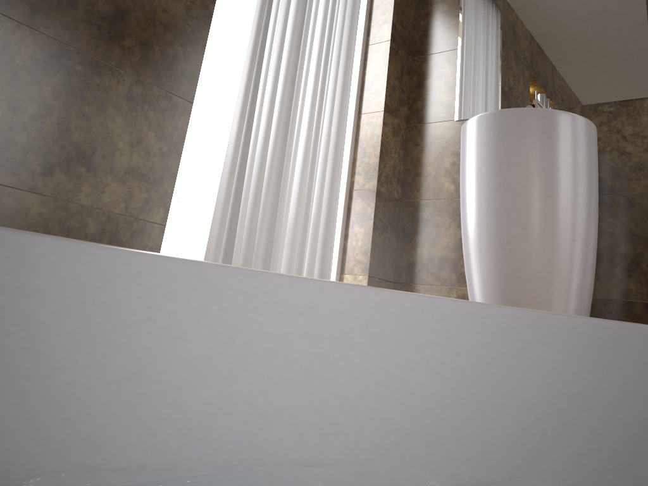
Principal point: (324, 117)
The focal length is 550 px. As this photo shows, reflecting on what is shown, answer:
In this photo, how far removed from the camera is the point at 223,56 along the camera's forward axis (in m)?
3.04

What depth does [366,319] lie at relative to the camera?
453mm

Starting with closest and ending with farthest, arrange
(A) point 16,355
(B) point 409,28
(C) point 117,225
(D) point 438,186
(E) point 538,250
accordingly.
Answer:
(A) point 16,355 < (C) point 117,225 < (E) point 538,250 < (D) point 438,186 < (B) point 409,28

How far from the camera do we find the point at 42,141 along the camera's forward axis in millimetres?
1242

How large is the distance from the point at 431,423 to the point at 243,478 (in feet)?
0.53

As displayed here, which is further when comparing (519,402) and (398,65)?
(398,65)

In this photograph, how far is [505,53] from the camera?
2.39 m

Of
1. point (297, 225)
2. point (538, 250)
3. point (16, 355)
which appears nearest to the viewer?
point (16, 355)

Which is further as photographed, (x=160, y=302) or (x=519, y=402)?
(x=519, y=402)

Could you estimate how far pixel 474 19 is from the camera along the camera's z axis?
255 centimetres

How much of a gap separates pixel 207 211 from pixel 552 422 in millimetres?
2411

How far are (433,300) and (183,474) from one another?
0.25 m

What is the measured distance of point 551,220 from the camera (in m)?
1.66

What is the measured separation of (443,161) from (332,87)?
2.17 ft

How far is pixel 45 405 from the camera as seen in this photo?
312mm

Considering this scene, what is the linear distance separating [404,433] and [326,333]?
0.29 feet

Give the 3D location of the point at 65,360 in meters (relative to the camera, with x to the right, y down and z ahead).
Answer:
(-0.16, 0.15, 0.34)

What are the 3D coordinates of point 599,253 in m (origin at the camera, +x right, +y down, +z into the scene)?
(0.96, 0.47, 1.90)

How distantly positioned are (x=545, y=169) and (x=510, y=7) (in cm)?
101

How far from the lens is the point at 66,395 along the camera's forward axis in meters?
0.32

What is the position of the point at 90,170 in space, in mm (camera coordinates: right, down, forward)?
(-566, 129, 1323)

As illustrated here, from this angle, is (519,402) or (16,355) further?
(519,402)

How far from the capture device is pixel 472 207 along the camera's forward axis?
1810mm
